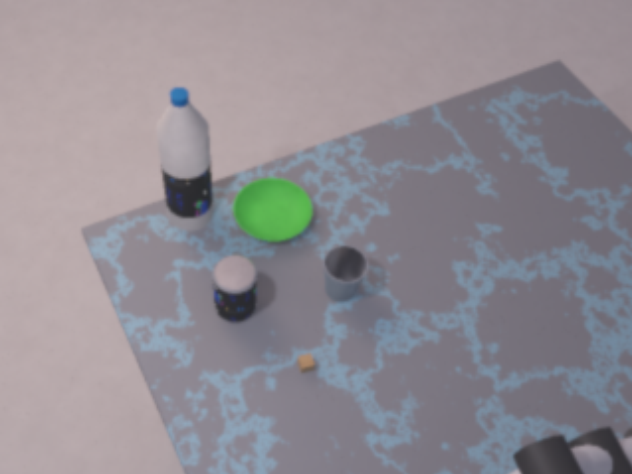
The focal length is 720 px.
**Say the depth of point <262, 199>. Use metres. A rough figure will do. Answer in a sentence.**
In camera coordinates, point <262, 199> has a depth of 1.4 meters.

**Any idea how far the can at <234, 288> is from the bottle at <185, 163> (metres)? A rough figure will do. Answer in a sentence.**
The straight-line distance between the can at <234, 288> and the bottle at <185, 163> is 0.2 meters.

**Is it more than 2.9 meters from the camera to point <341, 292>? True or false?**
false

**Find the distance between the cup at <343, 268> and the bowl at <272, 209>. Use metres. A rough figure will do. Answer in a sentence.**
The estimated distance from the bowl at <272, 209> to the cup at <343, 268> is 0.2 meters.

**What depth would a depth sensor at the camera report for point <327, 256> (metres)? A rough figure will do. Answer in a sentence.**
The range from the camera to point <327, 256> is 1.3 meters.

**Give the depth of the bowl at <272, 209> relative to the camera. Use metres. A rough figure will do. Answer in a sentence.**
The depth of the bowl at <272, 209> is 1.4 meters.

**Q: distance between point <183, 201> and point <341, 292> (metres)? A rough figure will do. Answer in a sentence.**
The actual distance between point <183, 201> and point <341, 292> is close to 0.3 meters.

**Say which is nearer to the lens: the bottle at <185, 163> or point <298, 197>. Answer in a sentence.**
Of the two, the bottle at <185, 163> and point <298, 197>, the one nearest the camera is the bottle at <185, 163>.

